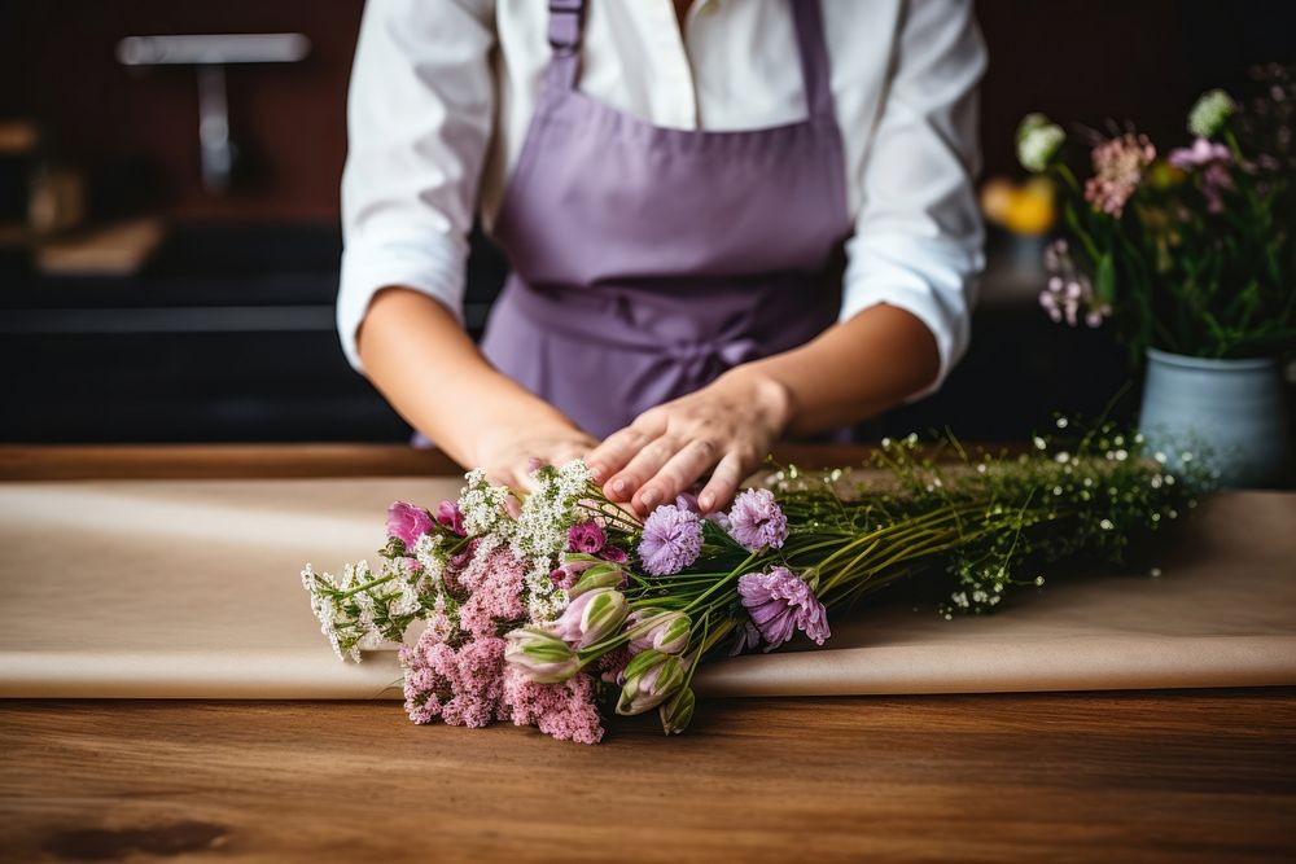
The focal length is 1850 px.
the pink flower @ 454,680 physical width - 6.1cm
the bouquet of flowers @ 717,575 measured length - 54.6cm
